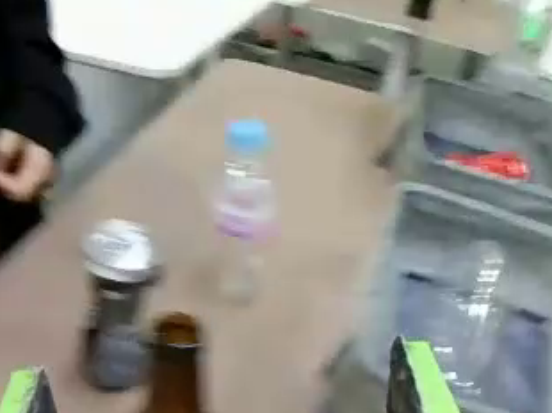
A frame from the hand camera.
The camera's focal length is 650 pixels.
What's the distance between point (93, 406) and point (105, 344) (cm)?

5.8cm

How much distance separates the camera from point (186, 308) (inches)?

22.8in

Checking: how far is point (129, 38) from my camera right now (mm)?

1146mm

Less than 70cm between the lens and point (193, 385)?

Yep

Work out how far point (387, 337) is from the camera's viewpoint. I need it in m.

0.569m

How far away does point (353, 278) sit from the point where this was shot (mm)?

651mm

